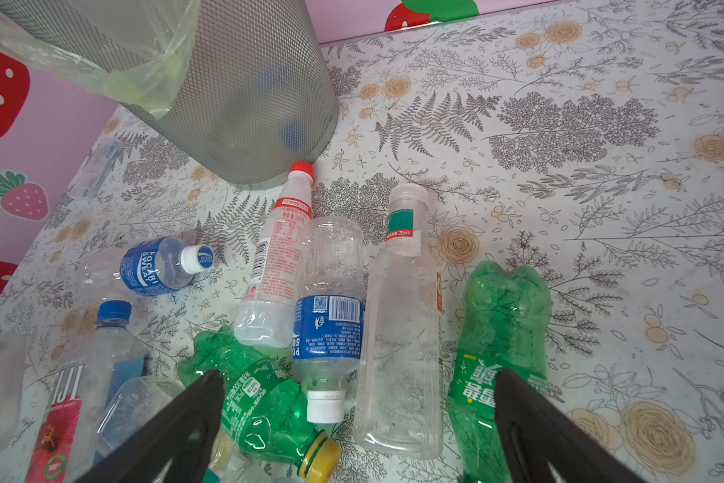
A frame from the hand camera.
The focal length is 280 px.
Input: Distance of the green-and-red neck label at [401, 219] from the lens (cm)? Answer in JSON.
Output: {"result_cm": 26.2}
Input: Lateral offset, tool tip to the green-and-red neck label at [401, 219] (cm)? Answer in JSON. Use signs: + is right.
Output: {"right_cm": 4.2}
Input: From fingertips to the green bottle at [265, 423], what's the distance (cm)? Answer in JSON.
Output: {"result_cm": 16.7}
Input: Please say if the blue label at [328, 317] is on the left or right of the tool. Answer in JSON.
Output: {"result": "left"}
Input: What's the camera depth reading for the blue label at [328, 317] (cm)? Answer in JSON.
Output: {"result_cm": 22.8}
